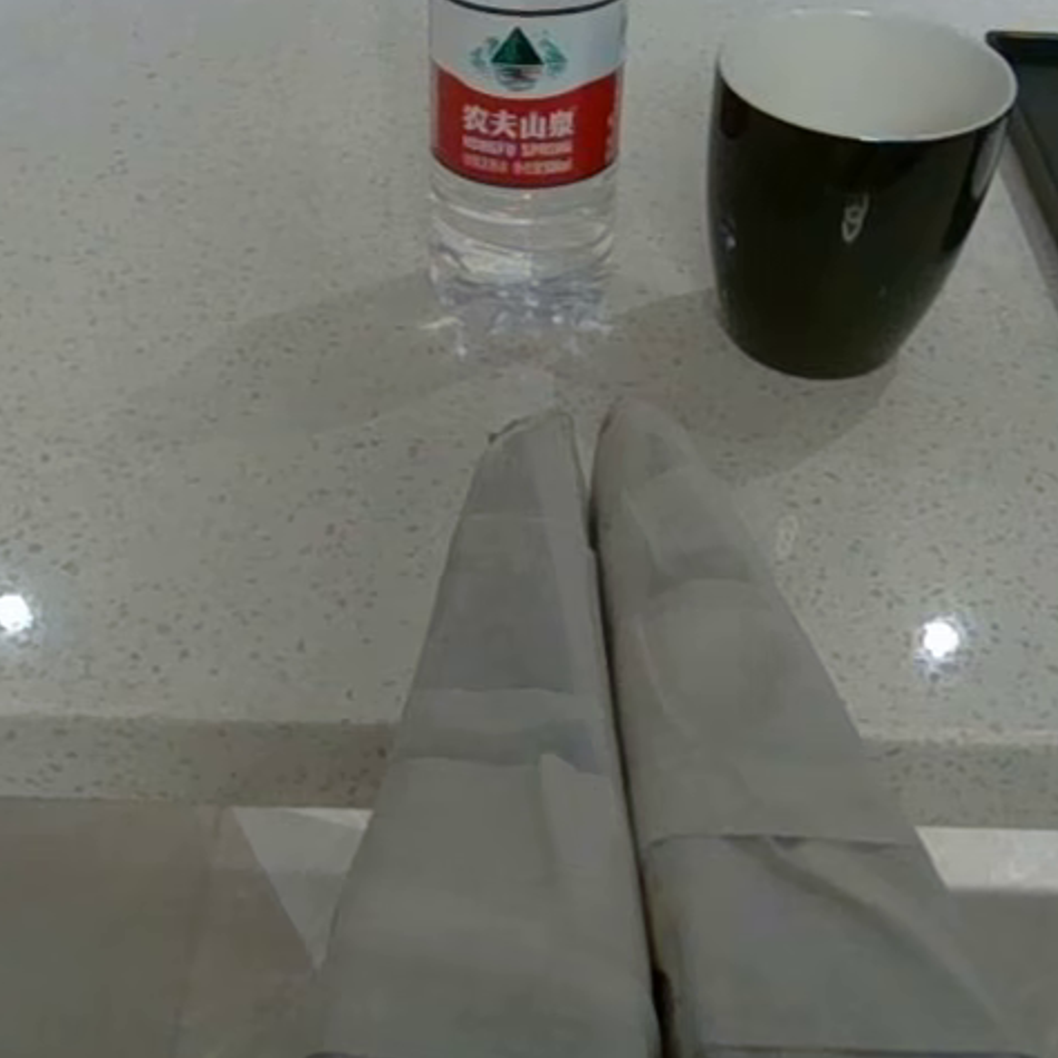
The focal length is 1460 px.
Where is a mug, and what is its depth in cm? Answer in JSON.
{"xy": [860, 94], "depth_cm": 48.1}
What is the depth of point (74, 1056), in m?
0.879
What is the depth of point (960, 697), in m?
0.391
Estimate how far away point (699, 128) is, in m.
0.619
